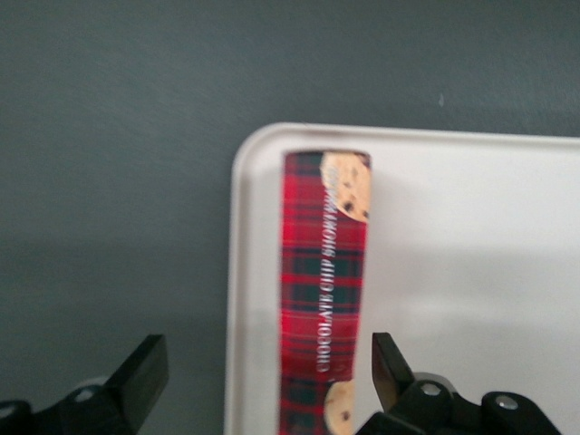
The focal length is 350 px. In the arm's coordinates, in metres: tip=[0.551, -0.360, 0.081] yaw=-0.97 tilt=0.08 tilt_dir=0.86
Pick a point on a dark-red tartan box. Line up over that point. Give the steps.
Dark-red tartan box: pixel (325, 290)
Going straight down, the gripper lands at: (276, 290)
Offset right in the picture ≈ 0.027 m
Offset up in the picture ≈ 0.027 m
Picture right, in the arm's axes = (cos(yaw), sin(yaw)) = (cos(-0.97), sin(-0.97)) = (0.565, -0.825)
Picture up, in the arm's axes = (-sin(yaw), cos(yaw)) = (0.825, 0.565)
Move = offset right · picture right + offset up · picture up = 0.027 · (0.565, -0.825) + 0.027 · (0.825, 0.565) = (0.038, -0.007) m
New position = tip + move = (0.551, -0.360) + (0.038, -0.007) = (0.589, -0.367) m
Length of the move = √(0.038² + (-0.007)²) = 0.039 m
Lined up before moving (within 0.02 m)? 0.039 ≥ 0.02, so no
